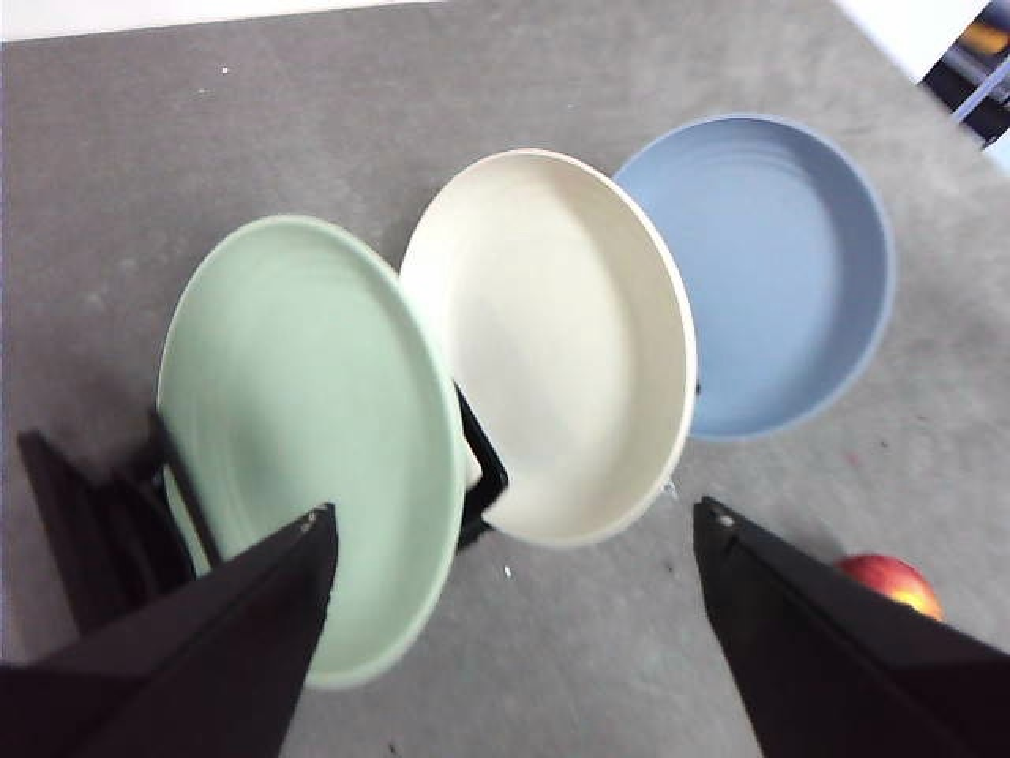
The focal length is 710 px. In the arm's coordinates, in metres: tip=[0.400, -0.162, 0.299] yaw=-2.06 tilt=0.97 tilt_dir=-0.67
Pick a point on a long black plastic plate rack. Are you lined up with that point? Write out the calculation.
Long black plastic plate rack: pixel (491, 469)
Going straight down, the gripper lands at: (373, 740)
Offset right in the picture ≈ 0.040 m
Offset up in the picture ≈ 0.117 m
Picture right, in the arm's axes = (cos(yaw), sin(yaw)) = (cos(-2.06), sin(-2.06)) = (-0.470, -0.883)
Picture up, in the arm's axes = (-sin(yaw), cos(yaw)) = (0.883, -0.470)
Move = offset right × picture right + offset up × picture up = 0.040 × (-0.470, -0.883) + 0.117 × (0.883, -0.470) = (0.085, -0.090) m
Goal = tip + move = (0.400, -0.162) + (0.085, -0.090) = (0.485, -0.252) m
Length of the move = √(0.085² + (-0.090)²) = 0.124 m
Lined up (within 0.02 m)? 0.124 ≥ 0.02, so no
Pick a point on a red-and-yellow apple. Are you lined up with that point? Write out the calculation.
Red-and-yellow apple: pixel (894, 580)
Going straight down, the gripper lands at: (373, 740)
Offset right in the picture ≈ 0.284 m
Offset up in the picture ≈ 0.086 m
Picture right, in the arm's axes = (cos(yaw), sin(yaw)) = (cos(-2.06), sin(-2.06)) = (-0.470, -0.883)
Picture up, in the arm's axes = (-sin(yaw), cos(yaw)) = (0.883, -0.470)
Move = offset right × picture right + offset up × picture up = 0.284 × (-0.470, -0.883) + 0.086 × (0.883, -0.470) = (-0.058, -0.291) m
Goal = tip + move = (0.400, -0.162) + (-0.058, -0.291) = (0.342, -0.453) m
Length of the move = √((-0.058)² + (-0.291)²) = 0.297 m
Lined up (within 0.02 m)? 0.297 ≥ 0.02, so no
